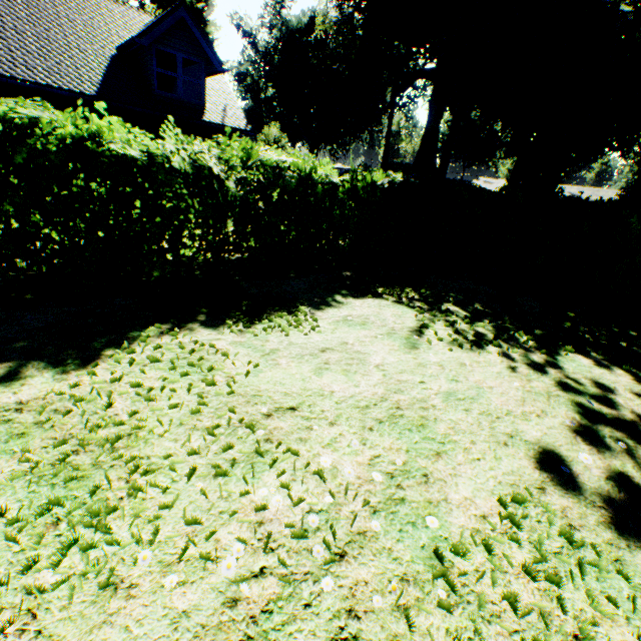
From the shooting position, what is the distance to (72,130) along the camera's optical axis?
4211 mm

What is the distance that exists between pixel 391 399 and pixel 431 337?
193 cm

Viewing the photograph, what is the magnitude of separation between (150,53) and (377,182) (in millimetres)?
10627

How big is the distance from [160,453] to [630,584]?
329 cm

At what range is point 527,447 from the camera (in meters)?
2.96

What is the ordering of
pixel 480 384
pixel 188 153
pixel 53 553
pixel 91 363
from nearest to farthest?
1. pixel 53 553
2. pixel 91 363
3. pixel 480 384
4. pixel 188 153

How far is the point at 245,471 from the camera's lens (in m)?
2.37

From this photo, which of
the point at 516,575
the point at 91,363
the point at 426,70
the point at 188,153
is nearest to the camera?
the point at 516,575

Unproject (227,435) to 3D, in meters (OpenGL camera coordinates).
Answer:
(-0.77, -0.95, -2.65)

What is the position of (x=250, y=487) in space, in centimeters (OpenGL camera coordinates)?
(-49, -118, -226)

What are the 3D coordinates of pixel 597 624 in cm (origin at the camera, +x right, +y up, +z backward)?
(156, -171, -180)

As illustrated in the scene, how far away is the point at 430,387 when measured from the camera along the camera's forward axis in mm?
3631

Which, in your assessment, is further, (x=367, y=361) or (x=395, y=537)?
(x=367, y=361)

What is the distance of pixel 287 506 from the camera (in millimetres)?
2170

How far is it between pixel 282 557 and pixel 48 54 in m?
16.1

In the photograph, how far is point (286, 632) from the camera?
1.57m

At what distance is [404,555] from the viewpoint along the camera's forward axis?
199 cm

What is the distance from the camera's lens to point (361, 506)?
2.23 meters

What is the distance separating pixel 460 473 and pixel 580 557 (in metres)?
0.83

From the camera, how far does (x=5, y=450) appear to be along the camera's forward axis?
7.81 feet

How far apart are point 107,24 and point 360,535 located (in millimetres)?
19427

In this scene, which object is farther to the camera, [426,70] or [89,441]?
[426,70]

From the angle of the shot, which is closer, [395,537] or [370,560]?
[370,560]
